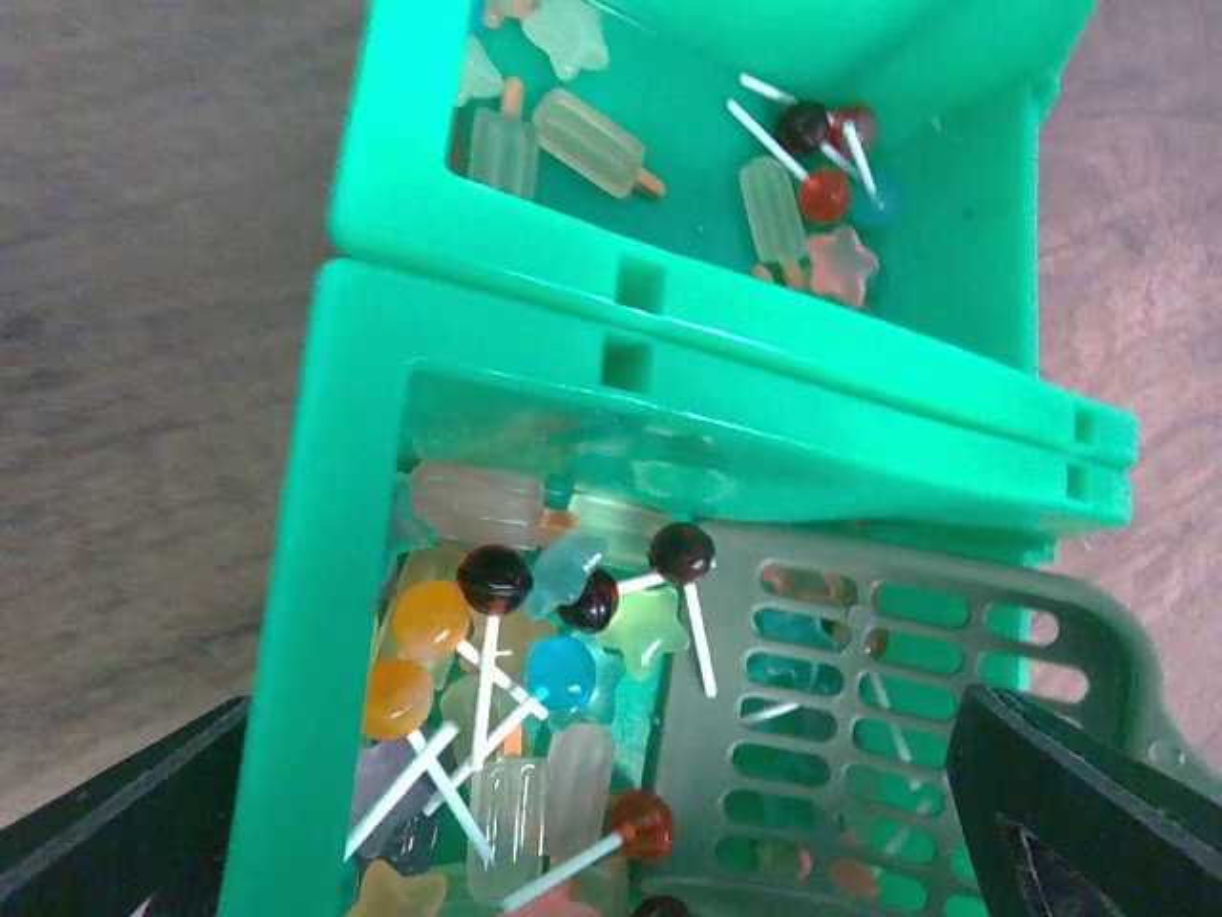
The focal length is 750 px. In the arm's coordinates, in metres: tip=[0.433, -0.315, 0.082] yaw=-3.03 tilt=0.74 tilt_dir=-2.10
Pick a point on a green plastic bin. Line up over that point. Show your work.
Green plastic bin: pixel (957, 75)
Where the gripper would land: (484, 680)
Gap right in the image ≈ 0.118 m
Gap up in the image ≈ 0.150 m
Image right, in the arm's axes = (cos(yaw), sin(yaw)) = (cos(-3.03), sin(-3.03)) = (-0.994, -0.111)
Image up, in the arm's axes = (-sin(yaw), cos(yaw)) = (0.111, -0.994)
Move = gap right * image right + gap up * image up = 0.118 * (-0.994, -0.111) + 0.150 * (0.111, -0.994) = (-0.101, -0.162) m
Goal = tip + move = (0.433, -0.315) + (-0.101, -0.162) = (0.332, -0.477) m
Length of the move = sqrt((-0.101)^2 + (-0.162)^2) = 0.191 m
Lined up to begin with (within 0.02 m)? 0.191 >= 0.02, so no
